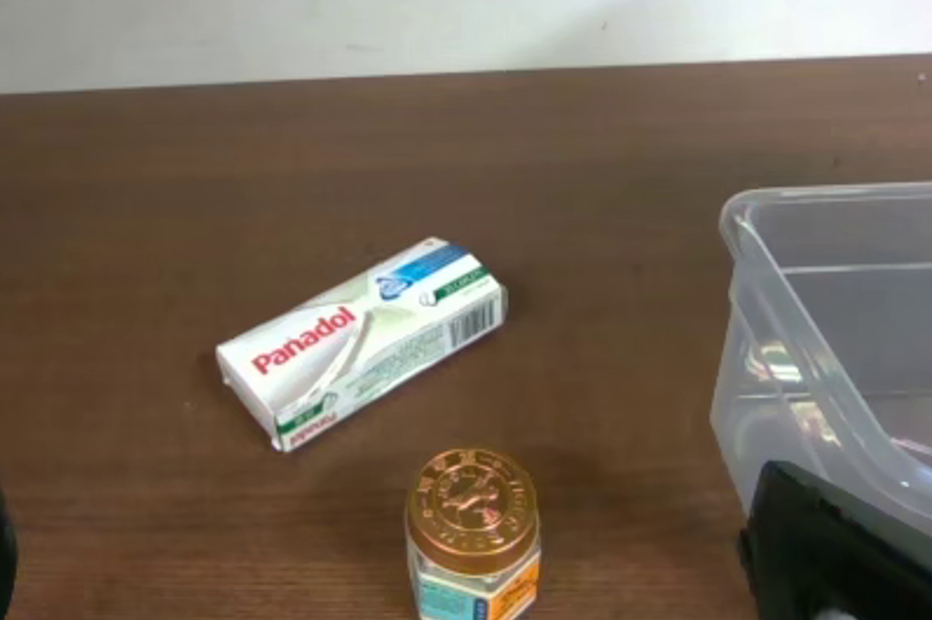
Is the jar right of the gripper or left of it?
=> right
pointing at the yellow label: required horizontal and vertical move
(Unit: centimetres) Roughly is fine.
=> 4 to the right, then 13 down
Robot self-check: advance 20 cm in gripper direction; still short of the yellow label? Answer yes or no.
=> no
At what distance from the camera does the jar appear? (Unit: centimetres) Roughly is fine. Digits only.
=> 22
